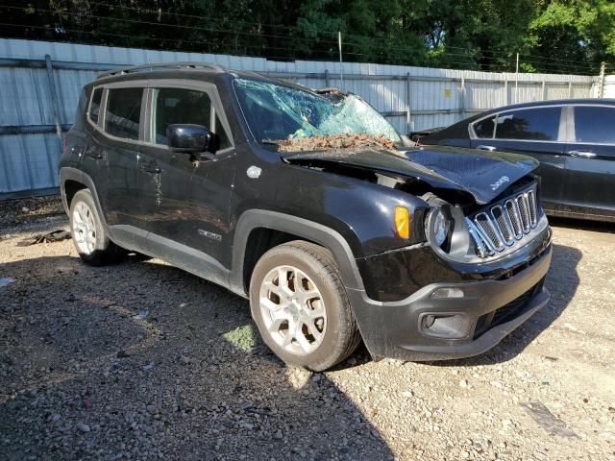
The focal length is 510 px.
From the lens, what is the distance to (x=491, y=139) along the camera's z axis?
652 cm

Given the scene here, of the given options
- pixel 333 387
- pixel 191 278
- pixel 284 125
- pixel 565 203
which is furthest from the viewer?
pixel 565 203

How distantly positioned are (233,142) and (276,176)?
0.52m

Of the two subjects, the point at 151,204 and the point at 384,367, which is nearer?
the point at 384,367

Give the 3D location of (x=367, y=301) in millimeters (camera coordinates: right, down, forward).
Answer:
(322, 378, 2713)

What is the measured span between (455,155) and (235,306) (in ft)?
6.76

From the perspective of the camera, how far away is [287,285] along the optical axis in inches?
122

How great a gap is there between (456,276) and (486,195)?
1.73ft

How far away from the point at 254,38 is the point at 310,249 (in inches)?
640

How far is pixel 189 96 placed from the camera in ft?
12.5

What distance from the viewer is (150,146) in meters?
4.05

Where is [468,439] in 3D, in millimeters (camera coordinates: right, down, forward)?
(803, 1043, 2527)

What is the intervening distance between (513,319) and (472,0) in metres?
29.1

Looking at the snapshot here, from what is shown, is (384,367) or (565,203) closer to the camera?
(384,367)

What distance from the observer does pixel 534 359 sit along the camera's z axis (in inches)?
128

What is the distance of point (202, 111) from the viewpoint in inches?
146

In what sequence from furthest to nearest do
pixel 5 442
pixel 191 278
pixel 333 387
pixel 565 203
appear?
pixel 565 203
pixel 191 278
pixel 333 387
pixel 5 442

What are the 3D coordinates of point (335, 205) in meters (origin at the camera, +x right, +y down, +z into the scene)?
(0.16, -0.14, 2.77)

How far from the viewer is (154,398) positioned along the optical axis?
287 centimetres

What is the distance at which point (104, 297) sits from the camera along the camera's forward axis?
433 centimetres

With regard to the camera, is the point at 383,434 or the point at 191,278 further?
the point at 191,278

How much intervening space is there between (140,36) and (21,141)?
8.03 m

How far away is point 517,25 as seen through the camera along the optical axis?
2831 cm
